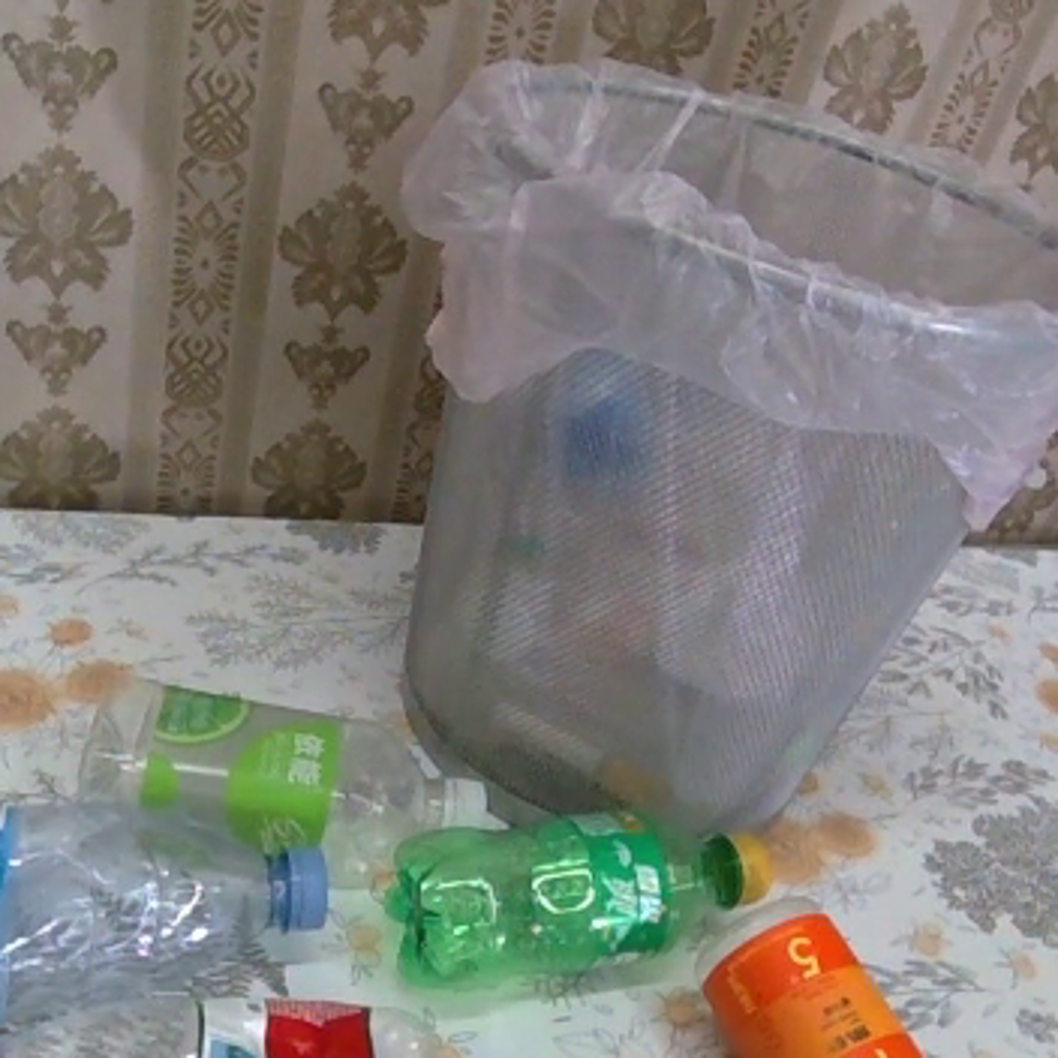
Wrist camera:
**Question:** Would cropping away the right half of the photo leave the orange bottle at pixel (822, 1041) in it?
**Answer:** no

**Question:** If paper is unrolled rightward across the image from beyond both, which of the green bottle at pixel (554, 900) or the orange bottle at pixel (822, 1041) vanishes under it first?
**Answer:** the green bottle

